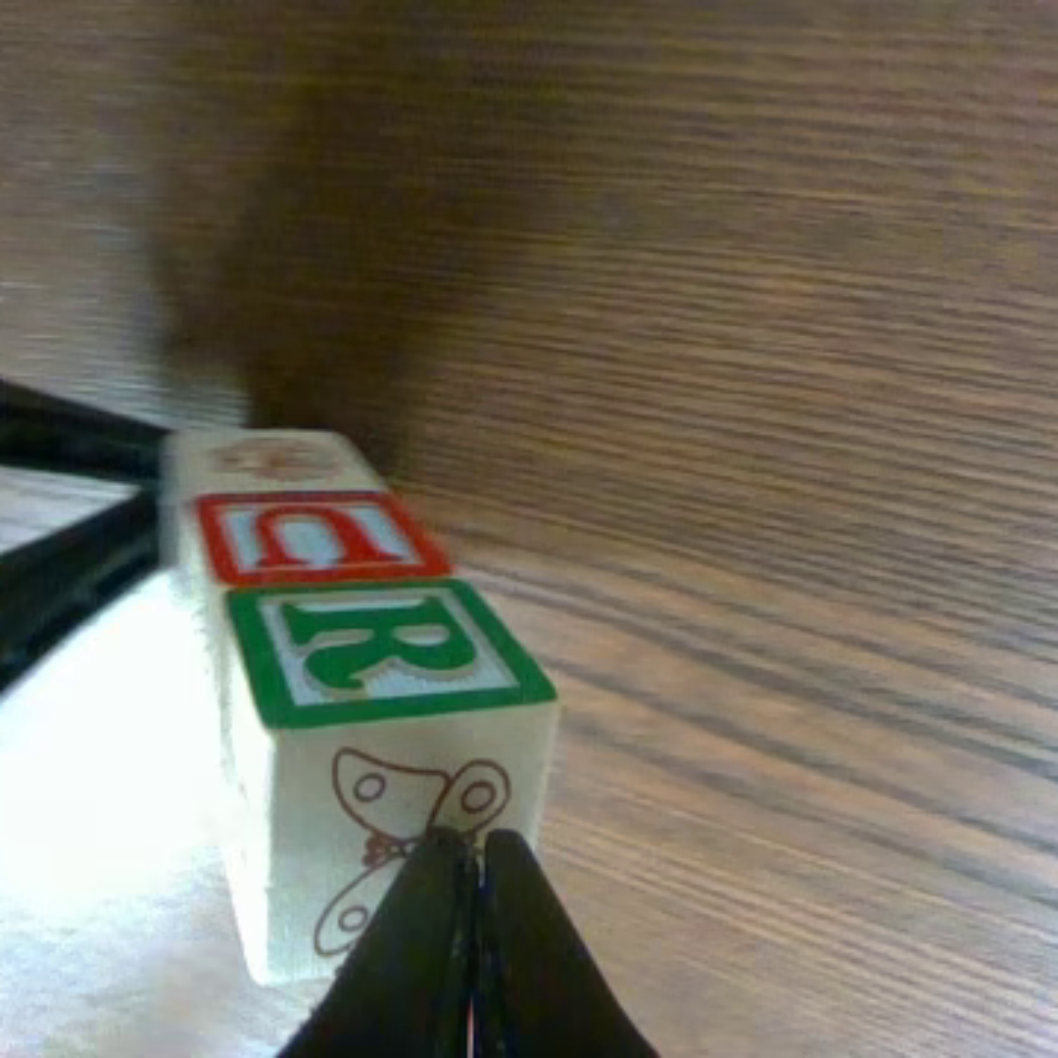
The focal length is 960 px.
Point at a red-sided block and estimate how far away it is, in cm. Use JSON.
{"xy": [286, 539], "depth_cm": 12.6}
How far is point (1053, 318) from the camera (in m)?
0.119
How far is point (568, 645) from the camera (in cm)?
16.2
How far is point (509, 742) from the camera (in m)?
0.097
